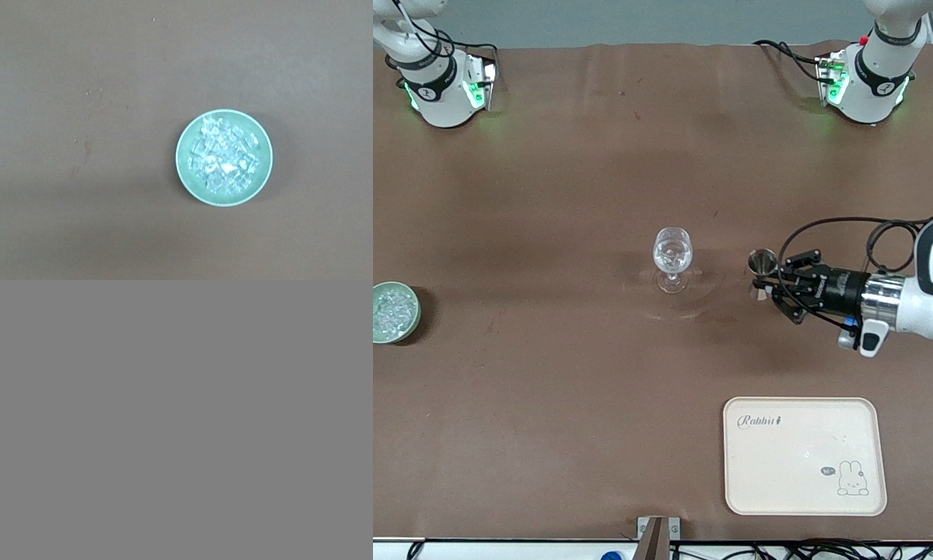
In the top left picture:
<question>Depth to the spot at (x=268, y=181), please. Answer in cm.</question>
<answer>around 59.1 cm</answer>
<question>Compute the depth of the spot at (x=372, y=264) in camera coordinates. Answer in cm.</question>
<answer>around 58.5 cm</answer>
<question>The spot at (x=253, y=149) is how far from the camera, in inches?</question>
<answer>around 22.3 in</answer>
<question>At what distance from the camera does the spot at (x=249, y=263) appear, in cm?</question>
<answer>around 59.9 cm</answer>
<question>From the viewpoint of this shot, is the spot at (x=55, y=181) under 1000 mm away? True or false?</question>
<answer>true</answer>
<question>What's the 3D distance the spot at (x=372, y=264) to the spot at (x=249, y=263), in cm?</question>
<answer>around 19.6 cm</answer>
